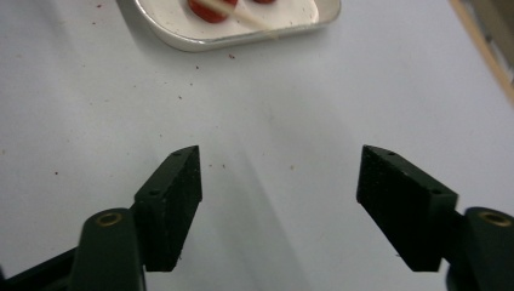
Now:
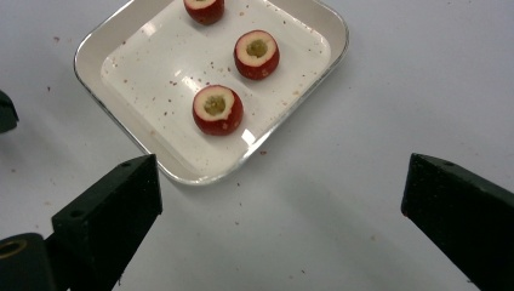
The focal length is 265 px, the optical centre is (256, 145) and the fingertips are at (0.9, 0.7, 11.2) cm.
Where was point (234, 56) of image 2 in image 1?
out of view
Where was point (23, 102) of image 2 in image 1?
out of view
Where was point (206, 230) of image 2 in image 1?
[145, 87]
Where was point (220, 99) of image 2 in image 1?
out of view
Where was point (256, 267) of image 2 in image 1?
[181, 142]
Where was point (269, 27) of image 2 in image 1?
out of view
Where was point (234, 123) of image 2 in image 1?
[219, 17]
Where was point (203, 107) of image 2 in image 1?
out of view
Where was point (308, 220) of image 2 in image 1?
[246, 128]
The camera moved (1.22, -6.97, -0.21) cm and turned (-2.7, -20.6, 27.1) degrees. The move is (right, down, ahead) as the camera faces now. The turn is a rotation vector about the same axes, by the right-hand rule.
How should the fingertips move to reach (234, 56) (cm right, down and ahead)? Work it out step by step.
Match in image 1: out of view, so can't triangulate
Depth ≈ 17.0 cm
Right of the camera = (x - centre x) · depth / focal length = (234 - 256) · 17.0 / 265 = -1.4 cm
Down from the camera = (y - centre y) · depth / focal length = (56 - 145) · 17.0 / 265 = -5.7 cm
Offset = (right, down, depth) - fingertips = (-1.4, -5.7, 17.0) - (0.9, 0.7, 11.2) = (-2.3, -6.4, 5.8) cm
Is that point where the fingertips would close? no
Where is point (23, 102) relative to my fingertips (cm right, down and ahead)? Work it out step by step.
Match in image 1: out of view, so can't triangulate
Depth ≈ 19.9 cm
Right of the camera ≈ -17.7 cm
Down from the camera ≈ -3.3 cm
Offset = (right, down, depth) - fingertips = (-17.7, -3.3, 19.9) - (0.9, 0.7, 11.2) = (-18.6, -4.0, 8.7) cm
Is that point where the fingertips would close? no
